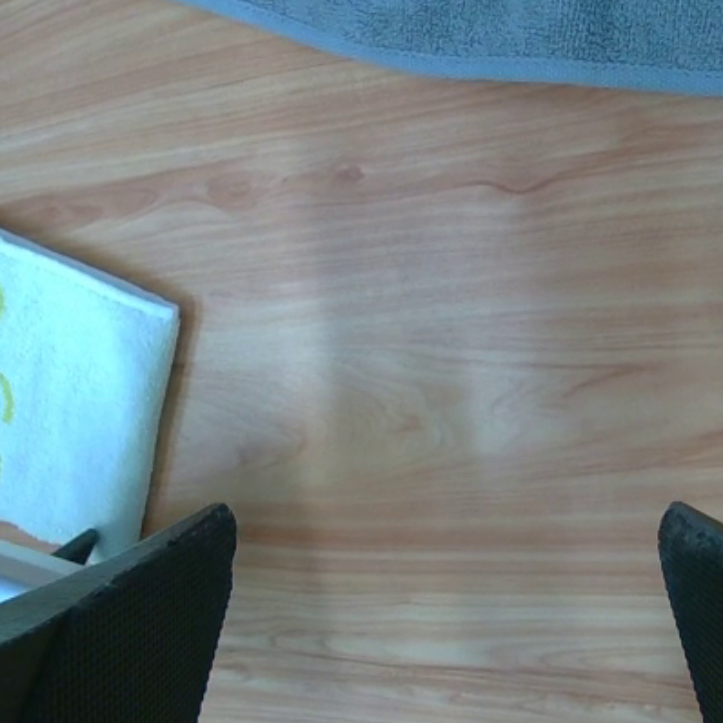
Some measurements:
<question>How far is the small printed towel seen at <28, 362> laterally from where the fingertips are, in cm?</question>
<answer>I need to move sideways to line up with the small printed towel seen at <28, 362>, and the move is 17.6 cm left.</answer>
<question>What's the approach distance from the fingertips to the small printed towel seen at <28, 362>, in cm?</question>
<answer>Along the tool axis, the small printed towel seen at <28, 362> sits beyond the tool tip by 12.7 cm.</answer>
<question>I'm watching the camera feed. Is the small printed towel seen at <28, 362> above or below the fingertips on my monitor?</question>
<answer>The small printed towel seen at <28, 362> appears above the fingertips in the frame.</answer>
